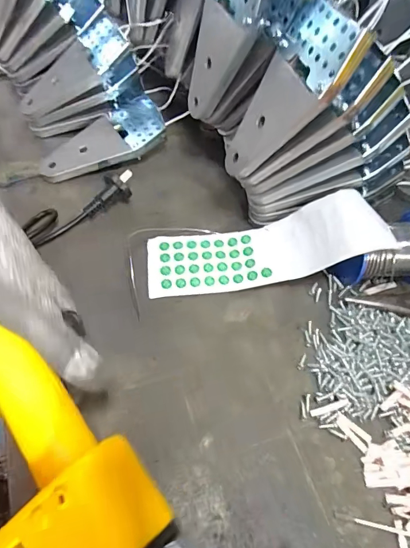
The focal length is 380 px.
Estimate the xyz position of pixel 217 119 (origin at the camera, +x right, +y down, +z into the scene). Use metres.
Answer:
(0.012, -0.146, 0.360)

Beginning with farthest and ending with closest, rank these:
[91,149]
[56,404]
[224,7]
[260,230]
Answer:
[91,149] → [260,230] → [224,7] → [56,404]

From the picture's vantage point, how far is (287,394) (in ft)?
1.01

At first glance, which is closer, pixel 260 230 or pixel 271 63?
pixel 271 63

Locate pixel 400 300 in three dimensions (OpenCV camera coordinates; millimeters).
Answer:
(167, 22, 336)

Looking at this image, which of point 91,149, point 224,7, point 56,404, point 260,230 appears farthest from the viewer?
point 91,149

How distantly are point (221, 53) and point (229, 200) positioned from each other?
14.1 centimetres

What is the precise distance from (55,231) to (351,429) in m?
0.31

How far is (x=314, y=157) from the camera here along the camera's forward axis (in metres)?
0.31

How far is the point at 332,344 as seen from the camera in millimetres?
325

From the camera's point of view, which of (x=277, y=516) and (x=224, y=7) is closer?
(x=277, y=516)

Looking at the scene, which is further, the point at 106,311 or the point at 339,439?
the point at 106,311

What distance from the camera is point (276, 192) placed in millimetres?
343

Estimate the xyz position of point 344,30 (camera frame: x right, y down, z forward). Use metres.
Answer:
(0.087, -0.152, 0.239)

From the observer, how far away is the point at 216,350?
327 millimetres

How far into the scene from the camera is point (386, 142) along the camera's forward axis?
1.003 ft

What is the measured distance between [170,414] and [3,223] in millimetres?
182

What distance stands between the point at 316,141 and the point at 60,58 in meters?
0.31

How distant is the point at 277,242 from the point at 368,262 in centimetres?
7.8

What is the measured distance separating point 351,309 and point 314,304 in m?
0.03

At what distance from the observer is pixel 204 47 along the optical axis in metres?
0.32

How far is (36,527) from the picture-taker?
0.18 metres

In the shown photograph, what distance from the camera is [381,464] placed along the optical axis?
0.28 metres
